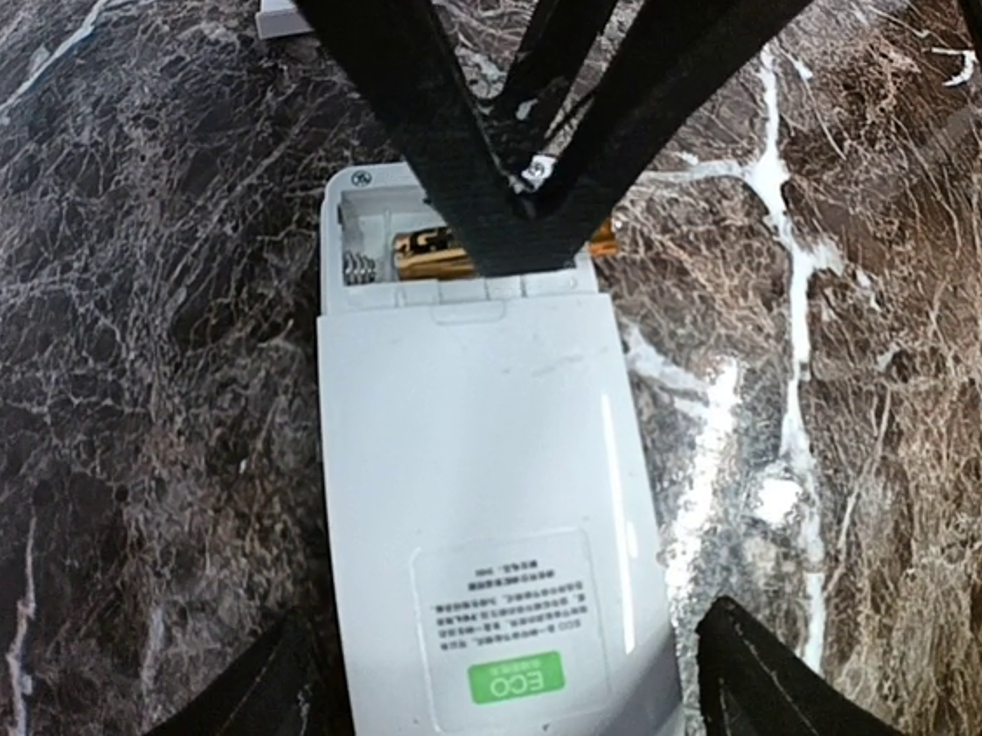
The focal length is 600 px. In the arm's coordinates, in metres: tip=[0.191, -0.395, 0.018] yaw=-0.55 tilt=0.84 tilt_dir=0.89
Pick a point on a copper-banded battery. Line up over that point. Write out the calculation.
Copper-banded battery: pixel (428, 255)
Spot straight below the gripper: (514, 636)
Offset right in the image ≈ -0.016 m
Offset up in the image ≈ 0.068 m
Image right, in the arm's axes = (cos(yaw), sin(yaw)) = (cos(-0.55), sin(-0.55)) = (0.853, -0.523)
Image up, in the arm's axes = (-sin(yaw), cos(yaw)) = (0.523, 0.853)
Move = offset right × image right + offset up × image up = -0.016 × (0.853, -0.523) + 0.068 × (0.523, 0.853) = (0.022, 0.066) m
New position = tip + move = (0.191, -0.395) + (0.022, 0.066) = (0.213, -0.329) m
Length of the move = √(0.022² + 0.066²) = 0.070 m
Lined up before moving (within 0.02 m)? 0.070 ≥ 0.02, so no
